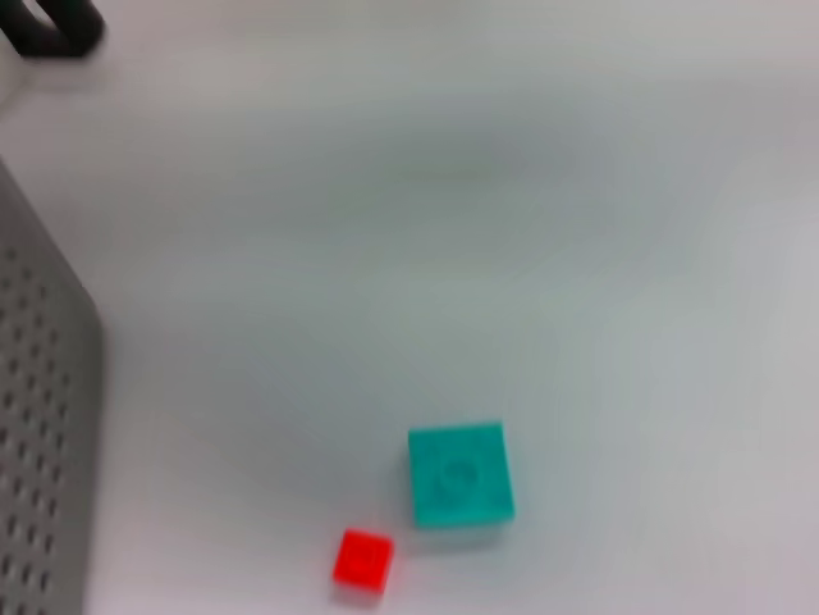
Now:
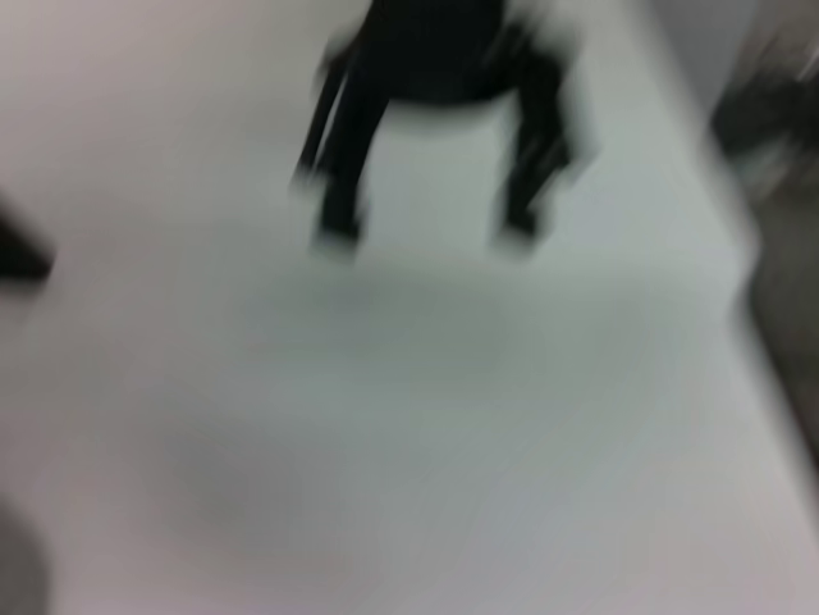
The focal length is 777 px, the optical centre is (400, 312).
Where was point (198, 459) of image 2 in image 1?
[229, 242]
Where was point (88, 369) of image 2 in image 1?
[105, 168]
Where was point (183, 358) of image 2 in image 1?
[204, 150]
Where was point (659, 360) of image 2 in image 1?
[726, 107]
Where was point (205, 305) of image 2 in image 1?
[223, 99]
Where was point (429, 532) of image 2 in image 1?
[482, 292]
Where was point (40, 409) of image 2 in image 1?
[57, 208]
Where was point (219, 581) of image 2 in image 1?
[261, 352]
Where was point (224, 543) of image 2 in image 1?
[263, 318]
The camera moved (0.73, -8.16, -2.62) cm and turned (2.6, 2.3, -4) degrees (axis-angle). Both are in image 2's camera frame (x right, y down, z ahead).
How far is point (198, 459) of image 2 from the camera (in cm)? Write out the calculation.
Same point in image 1: (229, 242)
Lens distortion: small
Corrected for the turn = (229, 242) rotated by (-2.6, -2.3, 4) degrees = (201, 264)
Parallax in y = 264 − 459 = -195 px
Pixels from centre = 264 − 312 = -48 px
Depth = (focal length × move down − pixels from centre × move ahead) / parallax = (777 × (-8.16) − (-48) × (-2.62)) / (-195) = (-6340.32 − 125.76) / (-195) = -6466.08 / (-195) = 33.2 cm
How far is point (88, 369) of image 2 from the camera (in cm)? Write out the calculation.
Same point in image 1: (105, 168)
Lens distortion: small
Corrected for the turn = (105, 168) rotated by (-2.6, -2.3, 4) degrees = (81, 181)
Parallax in y = 181 − 369 = -188 px
Pixels from centre = 181 − 312 = -131 px
Depth = (focal length × move down − pixels from centre × move ahead) / parallax = (777 × (-8.16) − (-131) × (-2.62)) / (-188) = (-6340.32 − 343.22) / (-188) = -6683.54 / (-188) = 35.6 cm
